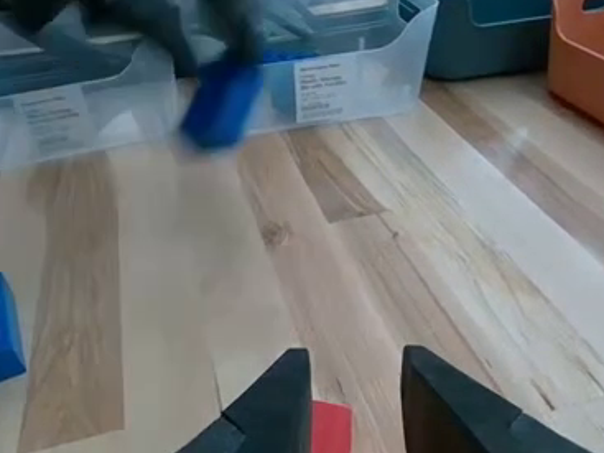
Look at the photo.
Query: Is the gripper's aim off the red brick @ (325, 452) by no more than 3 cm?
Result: no
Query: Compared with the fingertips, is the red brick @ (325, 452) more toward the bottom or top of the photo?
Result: bottom
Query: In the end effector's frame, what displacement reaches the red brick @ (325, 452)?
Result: left: 0.2 cm, down: 6.6 cm, forward: 6.0 cm
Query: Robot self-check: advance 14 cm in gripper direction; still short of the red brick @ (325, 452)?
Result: no
